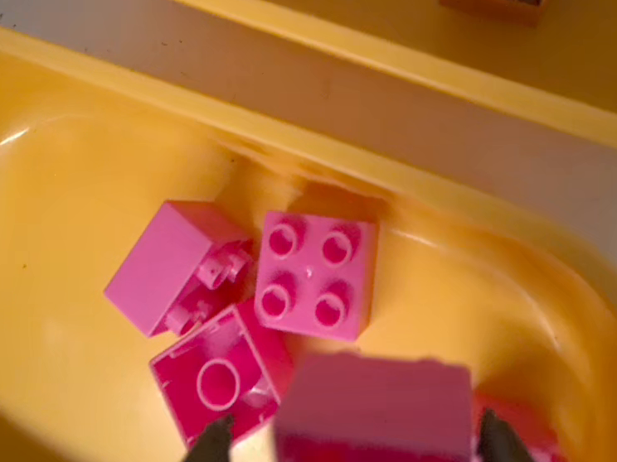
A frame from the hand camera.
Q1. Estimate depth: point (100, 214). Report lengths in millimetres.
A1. 207

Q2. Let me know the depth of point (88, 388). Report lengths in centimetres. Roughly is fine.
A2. 21

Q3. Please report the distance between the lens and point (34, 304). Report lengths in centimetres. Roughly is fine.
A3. 22

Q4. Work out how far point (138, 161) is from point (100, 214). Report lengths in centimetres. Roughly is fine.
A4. 2

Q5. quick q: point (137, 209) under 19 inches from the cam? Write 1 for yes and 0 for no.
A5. 1

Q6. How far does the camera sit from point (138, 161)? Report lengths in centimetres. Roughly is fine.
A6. 20

